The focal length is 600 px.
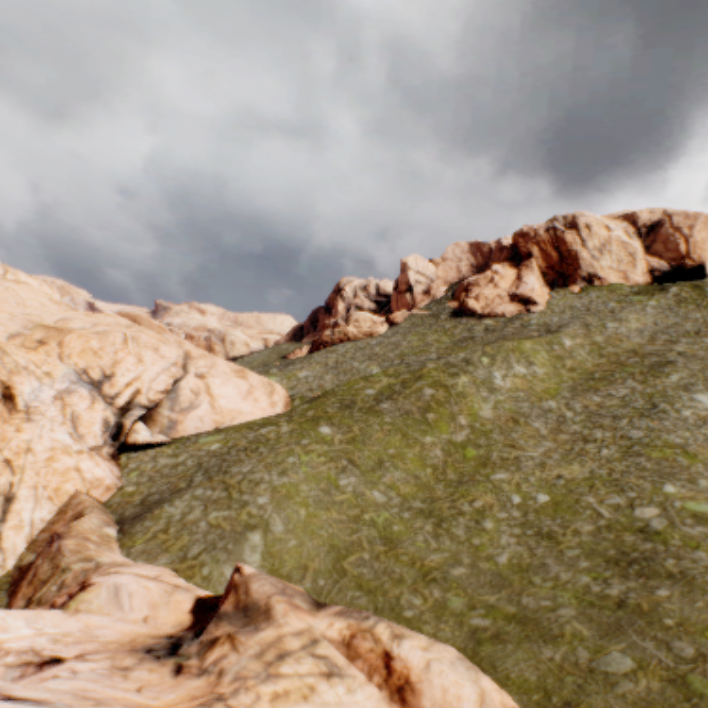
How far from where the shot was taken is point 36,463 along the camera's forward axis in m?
32.3

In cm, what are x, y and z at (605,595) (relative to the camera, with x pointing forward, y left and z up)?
(2335, -1037, -1002)

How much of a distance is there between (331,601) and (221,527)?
22.5ft

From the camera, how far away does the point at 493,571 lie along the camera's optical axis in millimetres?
26795

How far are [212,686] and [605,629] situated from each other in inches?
559

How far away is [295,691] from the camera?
16.4 m

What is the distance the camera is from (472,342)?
70.9 m

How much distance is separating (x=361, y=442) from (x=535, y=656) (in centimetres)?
2000

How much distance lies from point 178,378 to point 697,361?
43549 millimetres

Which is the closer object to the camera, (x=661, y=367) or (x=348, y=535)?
(x=348, y=535)

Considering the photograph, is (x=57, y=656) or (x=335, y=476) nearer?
(x=57, y=656)

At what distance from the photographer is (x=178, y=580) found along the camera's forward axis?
992 inches

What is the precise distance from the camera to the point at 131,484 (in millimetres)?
36250

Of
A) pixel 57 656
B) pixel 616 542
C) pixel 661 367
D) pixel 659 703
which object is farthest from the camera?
pixel 661 367

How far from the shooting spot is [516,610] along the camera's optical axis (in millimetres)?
23374

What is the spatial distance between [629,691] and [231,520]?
19.0m

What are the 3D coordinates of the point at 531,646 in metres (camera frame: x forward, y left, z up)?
(20.69, -6.50, -10.75)

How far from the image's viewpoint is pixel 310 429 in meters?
39.9

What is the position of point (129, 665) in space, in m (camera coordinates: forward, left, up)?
(17.85, 6.74, -9.47)

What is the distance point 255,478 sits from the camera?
33121 millimetres

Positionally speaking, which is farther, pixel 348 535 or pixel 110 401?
pixel 110 401

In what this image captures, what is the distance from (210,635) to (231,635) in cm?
184

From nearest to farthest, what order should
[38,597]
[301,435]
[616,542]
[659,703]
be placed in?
[659,703], [38,597], [616,542], [301,435]
